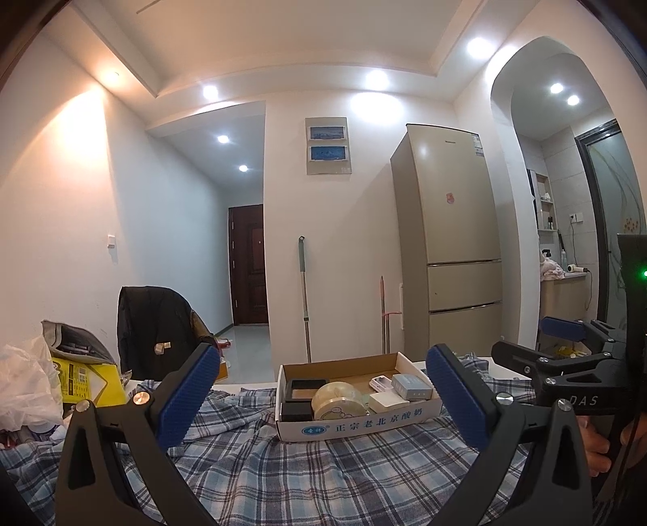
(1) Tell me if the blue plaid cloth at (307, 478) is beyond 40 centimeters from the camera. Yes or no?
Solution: No.
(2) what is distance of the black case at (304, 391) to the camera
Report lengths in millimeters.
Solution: 411 millimeters.
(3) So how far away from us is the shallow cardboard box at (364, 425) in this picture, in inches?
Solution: 11.2 inches.
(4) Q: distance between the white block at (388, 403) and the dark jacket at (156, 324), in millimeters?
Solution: 1356 millimeters.
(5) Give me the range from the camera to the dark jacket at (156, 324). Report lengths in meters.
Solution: 1.167 meters.
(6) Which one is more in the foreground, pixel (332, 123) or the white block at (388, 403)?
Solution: The white block at (388, 403).
